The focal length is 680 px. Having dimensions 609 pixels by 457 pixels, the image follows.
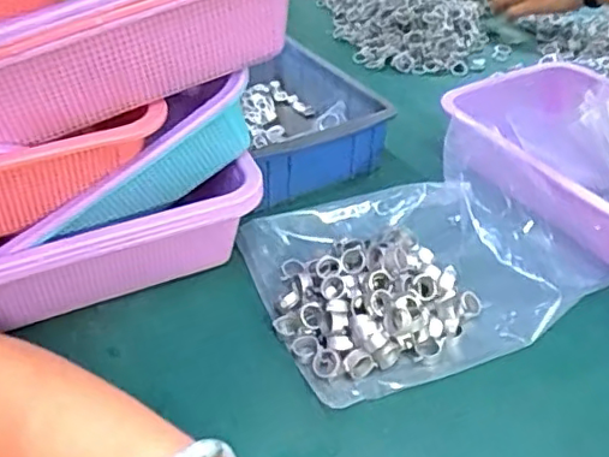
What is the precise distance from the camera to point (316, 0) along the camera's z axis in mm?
1131

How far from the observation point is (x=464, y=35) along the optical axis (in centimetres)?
94.8

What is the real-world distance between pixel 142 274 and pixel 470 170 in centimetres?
30.0

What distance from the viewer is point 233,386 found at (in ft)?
1.614

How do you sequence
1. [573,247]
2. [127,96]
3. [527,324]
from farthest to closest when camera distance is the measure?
[573,247] > [527,324] > [127,96]

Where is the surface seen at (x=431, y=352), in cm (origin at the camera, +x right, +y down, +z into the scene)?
(9.6, 9.4, 51.4)

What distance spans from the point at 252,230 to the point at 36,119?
0.233 meters

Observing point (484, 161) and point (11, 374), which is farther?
point (484, 161)

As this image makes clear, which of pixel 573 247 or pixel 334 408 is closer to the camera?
pixel 334 408

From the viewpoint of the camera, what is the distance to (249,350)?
20.45 inches

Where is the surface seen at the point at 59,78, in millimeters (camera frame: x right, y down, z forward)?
(-151, -92, 421)

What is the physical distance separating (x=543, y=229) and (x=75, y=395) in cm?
42.7

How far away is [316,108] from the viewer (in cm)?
79.8

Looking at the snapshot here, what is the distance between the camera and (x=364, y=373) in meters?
0.500

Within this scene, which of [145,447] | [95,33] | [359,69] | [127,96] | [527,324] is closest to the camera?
[145,447]

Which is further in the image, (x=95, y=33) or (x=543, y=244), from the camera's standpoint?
(x=543, y=244)

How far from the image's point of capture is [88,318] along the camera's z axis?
0.547 meters

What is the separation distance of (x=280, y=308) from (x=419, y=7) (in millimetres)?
560

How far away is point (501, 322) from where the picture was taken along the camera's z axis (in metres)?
0.533

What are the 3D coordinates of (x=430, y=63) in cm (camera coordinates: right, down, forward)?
(16.9, -22.1, 91.2)

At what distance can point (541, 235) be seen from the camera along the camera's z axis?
0.569 m

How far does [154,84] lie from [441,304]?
0.268m

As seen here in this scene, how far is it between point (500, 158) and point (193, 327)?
1.008 feet
